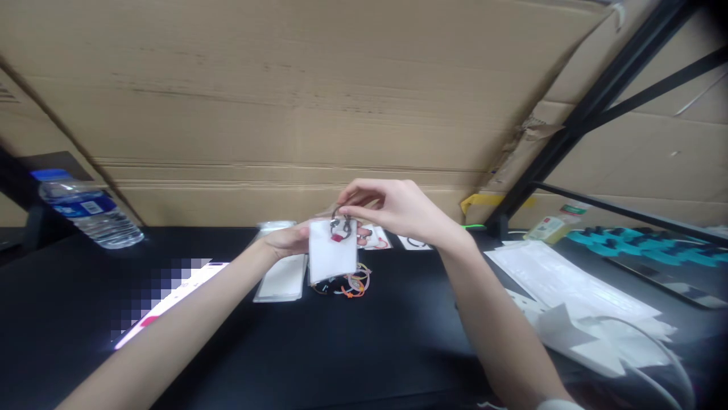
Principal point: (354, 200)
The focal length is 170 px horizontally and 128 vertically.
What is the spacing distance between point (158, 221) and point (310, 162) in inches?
18.02

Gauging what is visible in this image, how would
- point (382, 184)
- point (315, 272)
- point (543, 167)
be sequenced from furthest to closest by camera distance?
point (543, 167), point (315, 272), point (382, 184)

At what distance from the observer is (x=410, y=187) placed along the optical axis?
7.59 inches

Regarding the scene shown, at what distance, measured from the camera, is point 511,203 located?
50.4cm

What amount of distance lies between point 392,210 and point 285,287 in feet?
0.920

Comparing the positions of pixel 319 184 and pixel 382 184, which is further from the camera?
pixel 319 184

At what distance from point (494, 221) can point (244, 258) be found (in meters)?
0.677

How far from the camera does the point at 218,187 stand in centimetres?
43.4

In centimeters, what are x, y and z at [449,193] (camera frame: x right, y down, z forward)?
(27.7, -2.9, 51.1)

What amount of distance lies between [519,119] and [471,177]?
188 mm

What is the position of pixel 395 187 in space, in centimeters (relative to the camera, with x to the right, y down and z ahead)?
(4.5, -1.9, 19.1)

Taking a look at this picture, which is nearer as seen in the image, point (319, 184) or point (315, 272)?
point (315, 272)

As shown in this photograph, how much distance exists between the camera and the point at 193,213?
460mm

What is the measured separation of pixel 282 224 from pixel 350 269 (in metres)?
0.259

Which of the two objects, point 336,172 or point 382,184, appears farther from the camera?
point 336,172

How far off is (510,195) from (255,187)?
69.4cm

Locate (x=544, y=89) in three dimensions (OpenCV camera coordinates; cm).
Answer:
(38.6, -29.8, 35.5)

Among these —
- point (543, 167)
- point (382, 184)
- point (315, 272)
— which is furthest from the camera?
point (543, 167)

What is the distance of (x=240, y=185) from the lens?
17.13 inches

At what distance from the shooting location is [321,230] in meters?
0.234

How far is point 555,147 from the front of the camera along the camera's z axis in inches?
15.98

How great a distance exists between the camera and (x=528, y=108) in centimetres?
38.3

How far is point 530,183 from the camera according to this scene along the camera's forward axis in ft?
1.525
